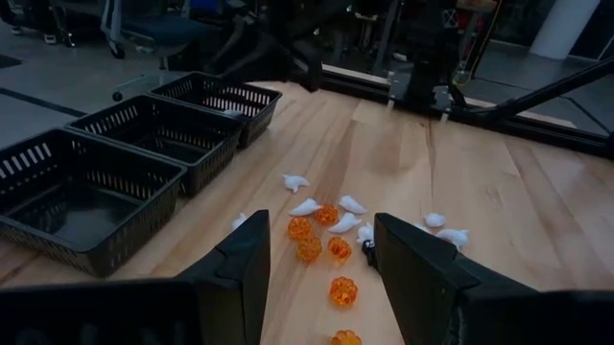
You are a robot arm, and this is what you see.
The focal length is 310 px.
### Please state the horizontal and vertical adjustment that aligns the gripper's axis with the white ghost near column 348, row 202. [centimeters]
3 cm right, 9 cm down

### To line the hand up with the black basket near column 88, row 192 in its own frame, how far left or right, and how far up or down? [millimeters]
235 mm left, 67 mm down

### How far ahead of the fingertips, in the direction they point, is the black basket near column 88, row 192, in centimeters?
~19 cm

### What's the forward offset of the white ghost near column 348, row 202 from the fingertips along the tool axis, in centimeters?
~22 cm

